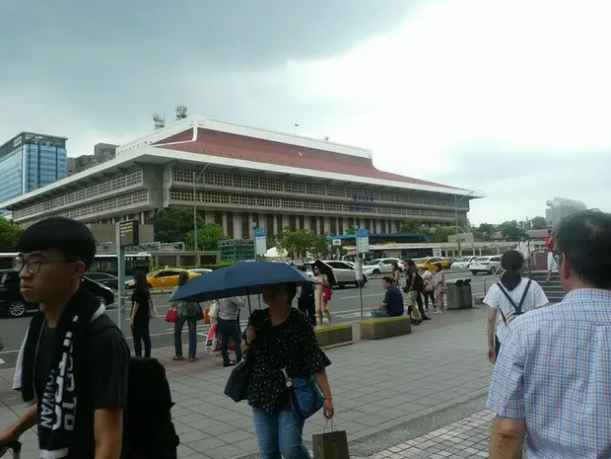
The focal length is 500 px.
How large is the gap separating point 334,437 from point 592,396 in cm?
192

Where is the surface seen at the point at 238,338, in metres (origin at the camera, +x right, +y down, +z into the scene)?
(-1.26, 2.05, 9.44)

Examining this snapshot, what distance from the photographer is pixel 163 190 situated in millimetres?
65098

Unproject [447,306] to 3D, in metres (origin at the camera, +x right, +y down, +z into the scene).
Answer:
(5.05, 2.73, 17.76)

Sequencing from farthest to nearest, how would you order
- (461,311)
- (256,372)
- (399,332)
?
(461,311) > (399,332) > (256,372)

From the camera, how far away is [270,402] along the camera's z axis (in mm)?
3196

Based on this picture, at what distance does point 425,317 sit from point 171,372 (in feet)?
27.7

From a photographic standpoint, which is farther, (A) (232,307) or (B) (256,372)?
(A) (232,307)

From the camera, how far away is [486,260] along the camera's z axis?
4232 centimetres

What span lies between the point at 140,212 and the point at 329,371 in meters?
63.8

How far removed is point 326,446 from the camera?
313 cm

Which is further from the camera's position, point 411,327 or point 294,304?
point 294,304

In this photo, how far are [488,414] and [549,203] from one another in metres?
2.78

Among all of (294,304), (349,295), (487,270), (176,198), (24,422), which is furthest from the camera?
(176,198)

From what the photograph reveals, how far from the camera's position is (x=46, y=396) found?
1833 millimetres

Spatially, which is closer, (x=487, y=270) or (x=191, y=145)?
(x=487, y=270)

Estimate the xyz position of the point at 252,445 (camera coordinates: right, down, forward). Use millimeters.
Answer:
(-523, 2140, 4961)

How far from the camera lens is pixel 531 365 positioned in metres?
1.63

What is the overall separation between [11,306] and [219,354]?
42.0ft

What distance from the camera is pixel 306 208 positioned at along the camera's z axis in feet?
258

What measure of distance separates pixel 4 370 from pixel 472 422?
873 centimetres

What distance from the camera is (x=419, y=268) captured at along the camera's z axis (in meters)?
18.6

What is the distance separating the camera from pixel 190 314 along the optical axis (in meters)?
9.97
